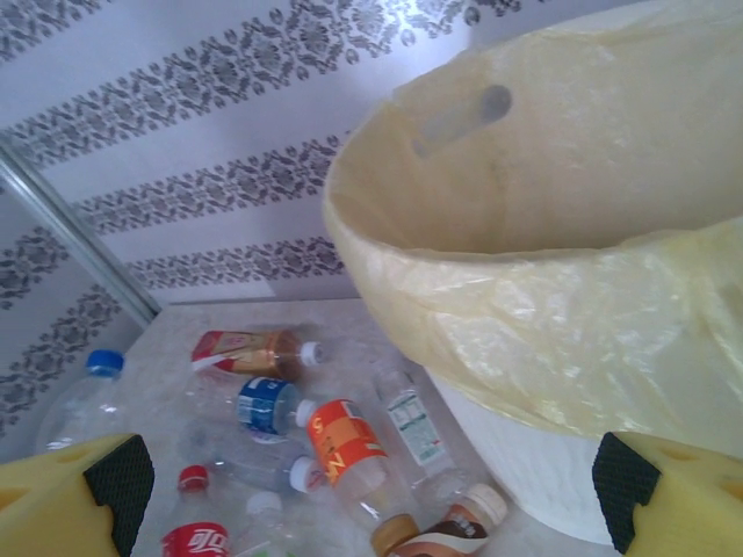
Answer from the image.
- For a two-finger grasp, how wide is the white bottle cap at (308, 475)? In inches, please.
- ~1.3 inches.
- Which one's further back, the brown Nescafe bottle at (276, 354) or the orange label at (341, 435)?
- The brown Nescafe bottle.
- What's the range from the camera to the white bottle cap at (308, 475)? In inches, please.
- ~17.1 inches.
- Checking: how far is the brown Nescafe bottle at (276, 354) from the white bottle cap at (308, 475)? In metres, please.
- ~0.166 metres.
